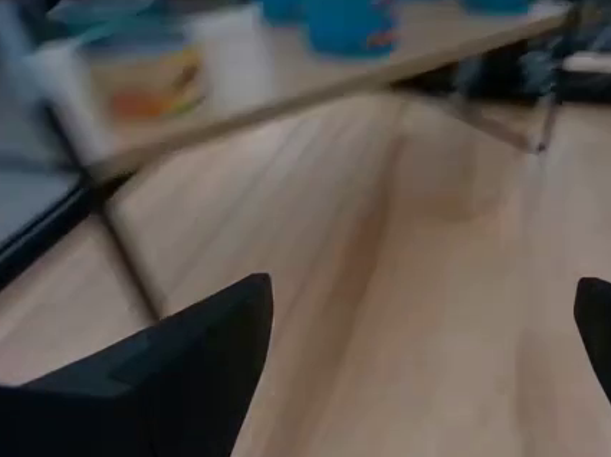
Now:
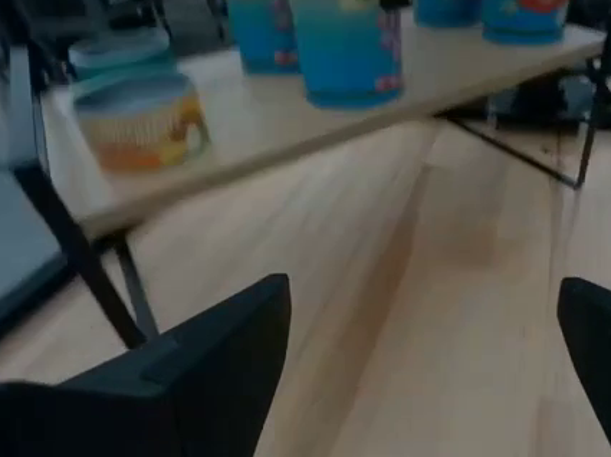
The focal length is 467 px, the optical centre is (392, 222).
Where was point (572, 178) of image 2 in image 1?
[535, 146]
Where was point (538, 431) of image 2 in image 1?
[520, 360]
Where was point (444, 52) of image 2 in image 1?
[423, 19]
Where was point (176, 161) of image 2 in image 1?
[178, 110]
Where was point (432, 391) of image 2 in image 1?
[422, 332]
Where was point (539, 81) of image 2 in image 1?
[502, 55]
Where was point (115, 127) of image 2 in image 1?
[122, 73]
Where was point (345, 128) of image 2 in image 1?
[341, 83]
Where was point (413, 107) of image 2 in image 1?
[402, 64]
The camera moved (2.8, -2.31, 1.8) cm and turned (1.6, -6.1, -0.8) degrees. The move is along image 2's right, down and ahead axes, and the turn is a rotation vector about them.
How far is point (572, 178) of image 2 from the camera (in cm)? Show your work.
Match in image 1: (535, 146)
Lens distortion: small
Without the rotation = (535, 146) rotated by (-1.6, 6.1, 0.8) degrees = (592, 159)
Shift in x = 592 - 572 = 20 px
Pixels from centre = 592 - 392 = 200 px
Depth = (focal length × move right - pixels from centre × move ahead) / shift = (467 × 2.8 - 200 × 1.8) / 20 = (1307.6 - 360) / 20 = 947.6 / 20 = 47.4 cm
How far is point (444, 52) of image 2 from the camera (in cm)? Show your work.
Match in image 1: (423, 19)
Lens distortion: small
Without the rotation = (423, 19) rotated by (-1.6, 6.1, 0.8) degrees = (476, 33)
Shift in x = 476 - 444 = 32 px
Pixels from centre = 476 - 392 = 84 px
Depth = (focal length × move right - pixels from centre × move ahead) / shift = (467 × 2.8 - 84 × 1.8) / 32 = (1307.6 - 151.2) / 32 = 1156.4 / 32 = 36.1 cm
